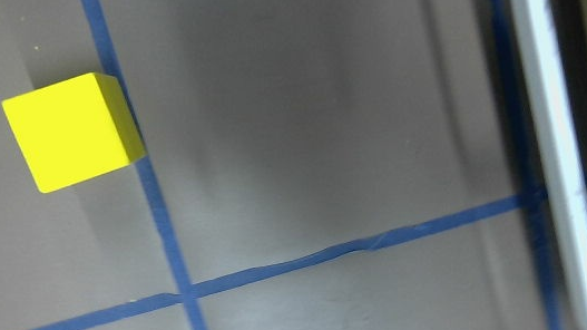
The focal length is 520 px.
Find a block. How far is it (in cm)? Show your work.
Location: (74, 128)
Edges: (20, 148), (129, 111)
Span in pixels = sqrt((129 - 20)^2 + (148 - 111)^2) = 115 px
Physical span: about 6.0 cm
Depth = focal length * physical span / span in pixels = 520 * 6.0 / 115 = 27.1 cm
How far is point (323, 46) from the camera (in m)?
0.30
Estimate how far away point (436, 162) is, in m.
0.32
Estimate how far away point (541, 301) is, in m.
0.35
